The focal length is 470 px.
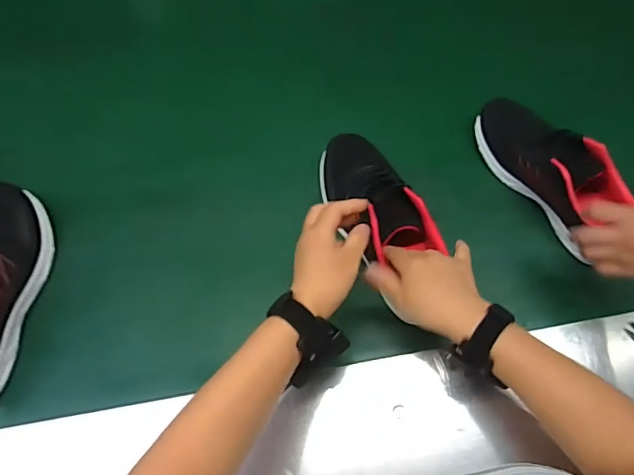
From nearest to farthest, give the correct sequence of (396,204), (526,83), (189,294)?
1. (396,204)
2. (189,294)
3. (526,83)

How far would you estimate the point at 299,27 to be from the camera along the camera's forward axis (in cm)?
90.2

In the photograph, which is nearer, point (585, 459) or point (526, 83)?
point (585, 459)

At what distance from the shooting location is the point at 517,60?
2.396 ft

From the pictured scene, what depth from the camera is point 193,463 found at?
0.361 m

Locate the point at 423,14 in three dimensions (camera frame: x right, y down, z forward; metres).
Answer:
(0.189, -0.374, 0.829)

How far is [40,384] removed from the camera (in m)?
0.589

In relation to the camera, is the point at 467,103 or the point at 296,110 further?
the point at 296,110

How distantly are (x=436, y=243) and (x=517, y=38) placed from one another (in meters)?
0.418

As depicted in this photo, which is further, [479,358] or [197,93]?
[197,93]

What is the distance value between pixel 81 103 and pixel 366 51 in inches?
17.66

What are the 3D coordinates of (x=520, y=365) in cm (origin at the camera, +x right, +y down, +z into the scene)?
(17.9, 11.2, 37.8)

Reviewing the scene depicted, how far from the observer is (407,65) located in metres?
0.842

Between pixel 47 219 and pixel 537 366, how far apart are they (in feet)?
1.964

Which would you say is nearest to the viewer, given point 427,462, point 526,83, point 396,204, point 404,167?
point 427,462

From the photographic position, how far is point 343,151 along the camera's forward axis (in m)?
0.610

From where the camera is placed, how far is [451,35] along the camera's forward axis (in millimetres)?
804

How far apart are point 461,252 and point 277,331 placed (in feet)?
0.707

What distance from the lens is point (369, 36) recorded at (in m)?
0.868

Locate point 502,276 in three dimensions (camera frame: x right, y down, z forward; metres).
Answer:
(0.238, 0.049, 0.567)

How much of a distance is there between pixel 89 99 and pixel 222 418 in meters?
0.575

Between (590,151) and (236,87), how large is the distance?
587 mm

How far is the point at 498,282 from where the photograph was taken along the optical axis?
1.853 feet
